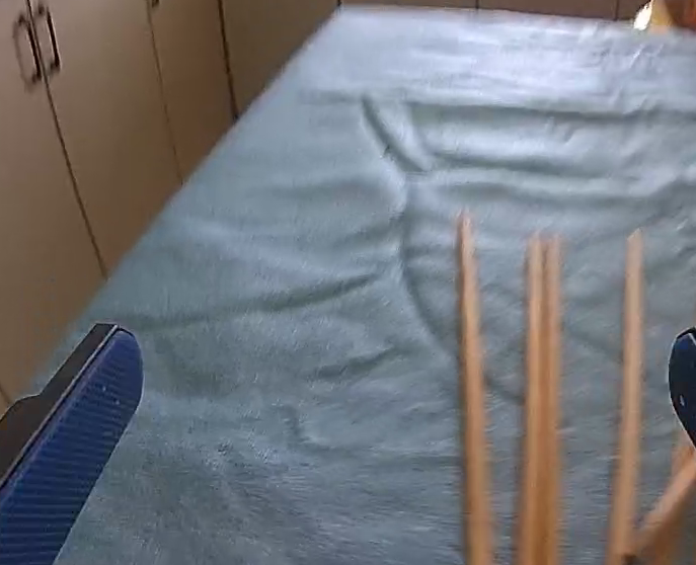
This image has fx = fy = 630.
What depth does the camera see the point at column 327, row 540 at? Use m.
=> It's roughly 0.208 m from the lens.
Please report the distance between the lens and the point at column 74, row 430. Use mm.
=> About 92 mm from the camera.
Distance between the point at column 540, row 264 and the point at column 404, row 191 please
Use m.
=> Looks like 0.098 m.
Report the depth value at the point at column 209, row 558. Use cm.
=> That's 20.3 cm.
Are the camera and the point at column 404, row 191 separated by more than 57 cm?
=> No
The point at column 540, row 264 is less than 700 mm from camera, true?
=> Yes
